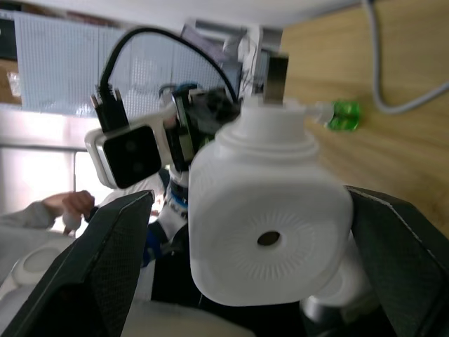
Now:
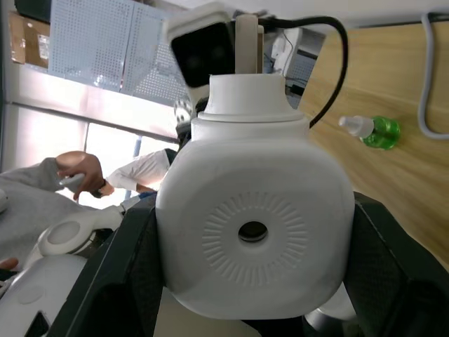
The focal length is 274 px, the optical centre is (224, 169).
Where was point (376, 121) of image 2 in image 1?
[336, 104]
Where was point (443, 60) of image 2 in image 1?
[386, 36]
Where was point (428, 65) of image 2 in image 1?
[373, 43]
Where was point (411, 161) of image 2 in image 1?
[374, 138]
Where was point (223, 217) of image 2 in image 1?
moved
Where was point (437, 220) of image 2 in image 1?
[406, 193]
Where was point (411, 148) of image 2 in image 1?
[372, 126]
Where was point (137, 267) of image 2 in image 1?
on the gripper
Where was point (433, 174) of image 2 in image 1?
[396, 148]
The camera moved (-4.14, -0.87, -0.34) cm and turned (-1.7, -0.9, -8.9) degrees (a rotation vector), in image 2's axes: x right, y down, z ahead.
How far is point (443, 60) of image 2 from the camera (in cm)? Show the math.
Same point in image 1: (386, 36)
Lens distortion: too large to triangulate
Depth by eye: about 35.6 cm
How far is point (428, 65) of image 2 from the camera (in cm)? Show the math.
Same point in image 1: (373, 43)
Lens distortion: too large to triangulate
Depth by eye: about 36.6 cm
